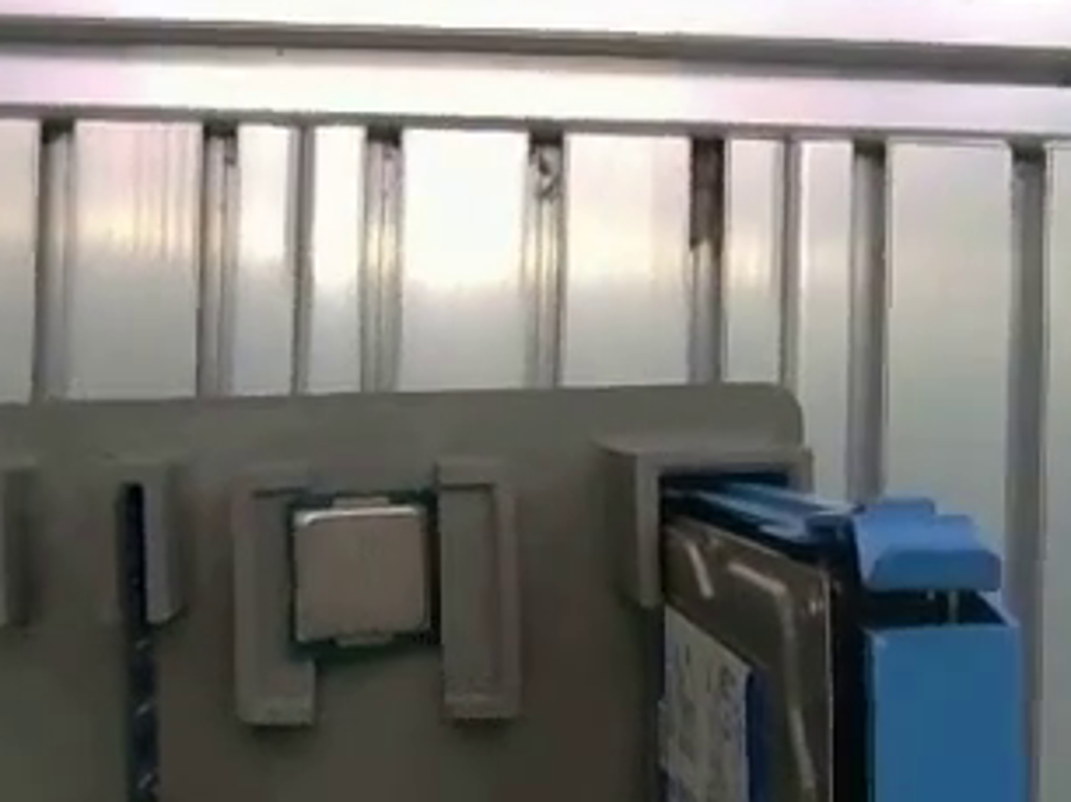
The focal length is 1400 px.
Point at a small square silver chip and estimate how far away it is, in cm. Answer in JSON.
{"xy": [358, 565], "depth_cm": 32.1}
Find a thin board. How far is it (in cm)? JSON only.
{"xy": [145, 754], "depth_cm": 31.6}
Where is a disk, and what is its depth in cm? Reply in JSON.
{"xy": [757, 733], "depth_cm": 21.8}
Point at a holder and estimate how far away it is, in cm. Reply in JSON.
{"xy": [372, 800], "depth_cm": 32.8}
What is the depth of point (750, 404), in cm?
33.5
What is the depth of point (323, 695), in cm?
32.8
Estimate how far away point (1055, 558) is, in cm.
34.2
